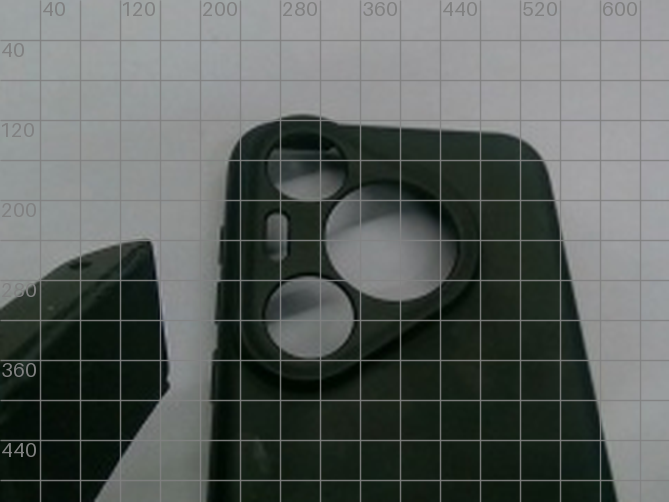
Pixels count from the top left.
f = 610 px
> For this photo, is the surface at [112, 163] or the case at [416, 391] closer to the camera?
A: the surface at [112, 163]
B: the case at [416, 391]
B
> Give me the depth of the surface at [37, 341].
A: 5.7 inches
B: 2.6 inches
B
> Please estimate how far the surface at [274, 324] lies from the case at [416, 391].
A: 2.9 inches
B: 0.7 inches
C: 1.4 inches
C
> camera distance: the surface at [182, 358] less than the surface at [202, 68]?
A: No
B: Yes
B
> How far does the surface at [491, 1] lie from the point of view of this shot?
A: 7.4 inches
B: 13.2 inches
A
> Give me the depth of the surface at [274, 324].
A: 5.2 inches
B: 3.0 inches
A
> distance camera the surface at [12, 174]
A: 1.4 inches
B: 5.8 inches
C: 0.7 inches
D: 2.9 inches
B
